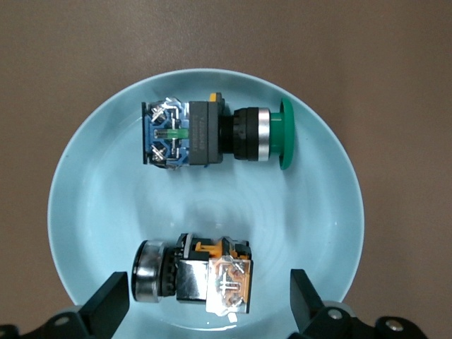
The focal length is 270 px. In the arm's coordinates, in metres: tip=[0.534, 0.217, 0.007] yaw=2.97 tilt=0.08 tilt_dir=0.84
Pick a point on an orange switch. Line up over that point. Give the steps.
Orange switch: pixel (195, 272)
Going straight down, the gripper lands at: (211, 275)
Gap right in the picture ≈ -0.007 m
Gap up in the picture ≈ 0.009 m
Picture right, in the arm's axes = (cos(yaw), sin(yaw)) = (cos(2.97), sin(2.97)) = (-0.985, 0.171)
Picture up, in the arm's axes = (-sin(yaw), cos(yaw)) = (-0.171, -0.985)
Move = gap right * picture right + gap up * picture up = -0.007 * (-0.985, 0.171) + 0.009 * (-0.171, -0.985) = (0.005, -0.010) m
Goal = tip + move = (0.534, 0.217) + (0.005, -0.010) = (0.539, 0.207) m
Length of the move = sqrt(0.005^2 + (-0.010)^2) = 0.011 m
Lined up to begin with (within 0.02 m)? 0.011 < 0.02, so yes
